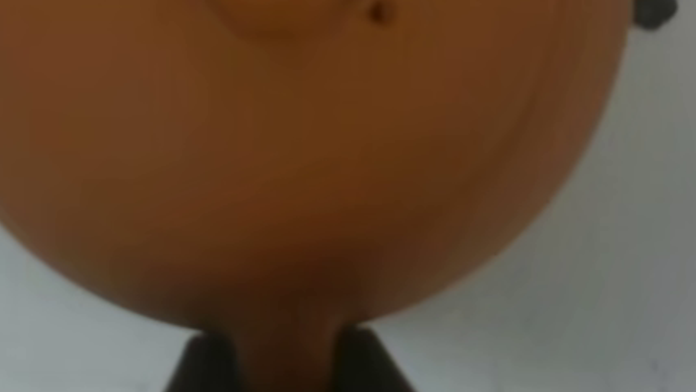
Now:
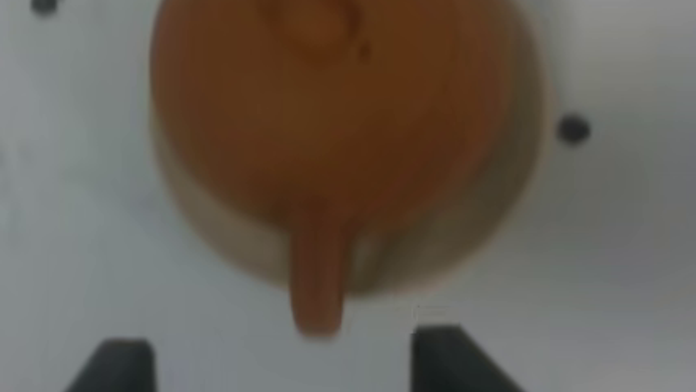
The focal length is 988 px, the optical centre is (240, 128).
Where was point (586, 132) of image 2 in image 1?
[671, 3]
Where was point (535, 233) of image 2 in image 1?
[607, 174]
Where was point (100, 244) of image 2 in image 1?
out of view
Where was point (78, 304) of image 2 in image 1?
out of view
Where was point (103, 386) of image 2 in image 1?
on the gripper
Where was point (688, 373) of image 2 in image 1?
out of view
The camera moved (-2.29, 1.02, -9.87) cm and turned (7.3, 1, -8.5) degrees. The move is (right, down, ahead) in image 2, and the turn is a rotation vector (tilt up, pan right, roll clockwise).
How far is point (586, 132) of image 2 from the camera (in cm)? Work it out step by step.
Same point in image 1: (671, 3)
Lens distortion: small
With the camera's turn undone = (671, 3) rotated by (-7.3, -1, 8.5) degrees = (653, 192)
Parallax in x = 653 - 586 = 67 px
Pixels from centre = 653 - 240 = 413 px
Depth = (focal length * move right - pixels from centre * move ahead) / parallax = (988 * (-2.29) - 413 * (-9.87)) / 67 = (-2262.52 - (-4076.31)) / 67 = 1813.79 / 67 = 27.1 cm
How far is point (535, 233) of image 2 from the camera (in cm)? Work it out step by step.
Same point in image 1: (607, 174)
Lens distortion: small
With the camera's turn undone = (607, 174) rotated by (-7.3, -1, 8.5) degrees = (574, 354)
Parallax in y = 354 - 233 = 121 px
Pixels from centre = 354 - 128 = 226 px
Depth = (focal length * move down - pixels from centre * move ahead) / parallax = (988 * 1.02 - 226 * (-9.87)) / 121 = (1007.76 - (-2230.62)) / 121 = 3238.38 / 121 = 26.8 cm
